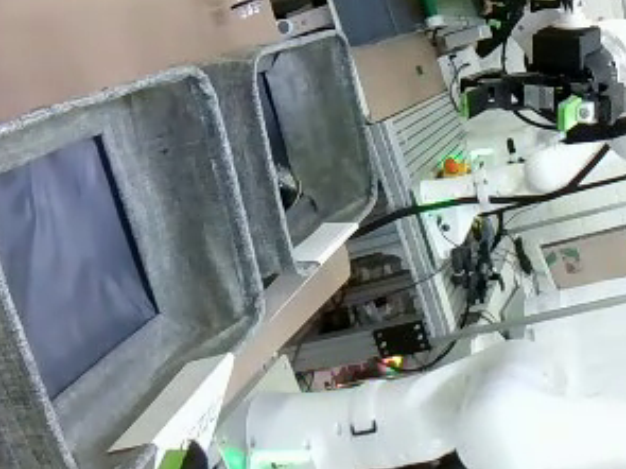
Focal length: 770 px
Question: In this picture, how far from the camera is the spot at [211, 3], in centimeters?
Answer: 96.8 centimeters

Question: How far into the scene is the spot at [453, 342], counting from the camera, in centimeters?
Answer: 192.7 centimeters

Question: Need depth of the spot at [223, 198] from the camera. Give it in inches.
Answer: 24.8 inches

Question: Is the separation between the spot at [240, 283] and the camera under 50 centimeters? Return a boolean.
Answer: False

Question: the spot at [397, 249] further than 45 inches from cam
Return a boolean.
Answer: True

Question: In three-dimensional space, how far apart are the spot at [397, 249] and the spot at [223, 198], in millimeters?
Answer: 1348 millimeters

